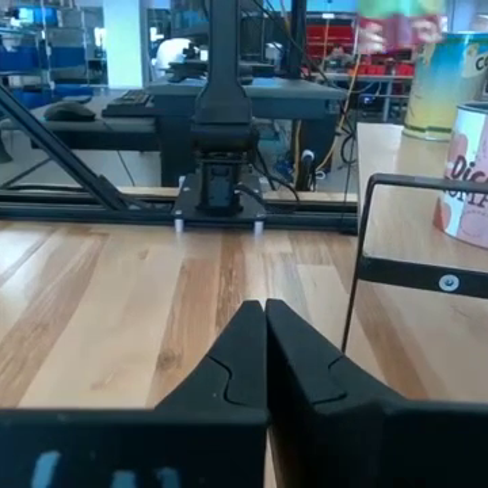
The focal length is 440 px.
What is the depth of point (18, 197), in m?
0.659
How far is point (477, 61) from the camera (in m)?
0.409
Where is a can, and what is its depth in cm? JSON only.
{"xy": [450, 60], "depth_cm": 41.4}
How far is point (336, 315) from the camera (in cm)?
41.3
